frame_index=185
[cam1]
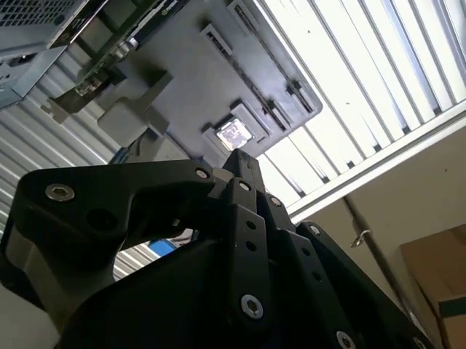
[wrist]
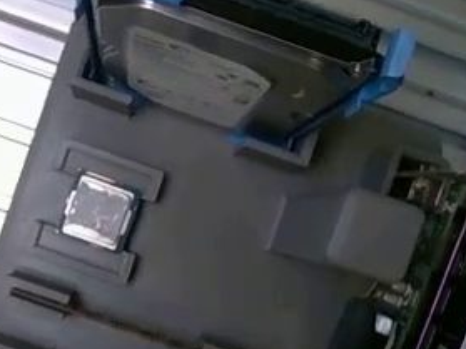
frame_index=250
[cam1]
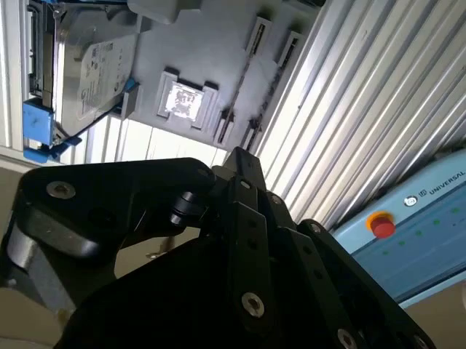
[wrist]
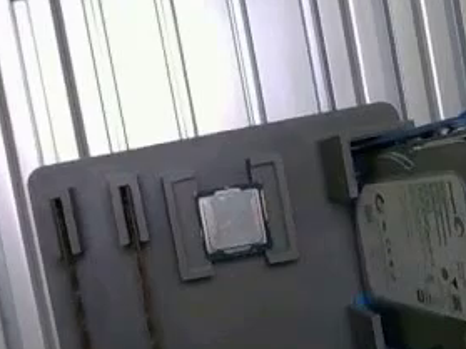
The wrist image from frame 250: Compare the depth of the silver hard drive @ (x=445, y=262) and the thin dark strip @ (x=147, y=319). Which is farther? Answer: The thin dark strip.
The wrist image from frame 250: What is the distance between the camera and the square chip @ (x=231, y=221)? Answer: 35.3 centimetres.
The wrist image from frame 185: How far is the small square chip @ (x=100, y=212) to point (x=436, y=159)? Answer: 17.2 centimetres.
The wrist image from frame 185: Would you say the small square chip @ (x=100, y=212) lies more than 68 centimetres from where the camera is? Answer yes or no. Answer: No.
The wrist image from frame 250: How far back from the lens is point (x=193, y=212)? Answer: 35.3 centimetres.
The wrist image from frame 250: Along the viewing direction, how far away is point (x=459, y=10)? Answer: 39.7 centimetres.
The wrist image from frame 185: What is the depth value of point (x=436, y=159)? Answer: 34.6 centimetres.
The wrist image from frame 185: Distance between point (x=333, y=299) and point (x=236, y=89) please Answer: 14.8 centimetres.
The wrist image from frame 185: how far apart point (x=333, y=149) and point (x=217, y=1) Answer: 17.2 centimetres.
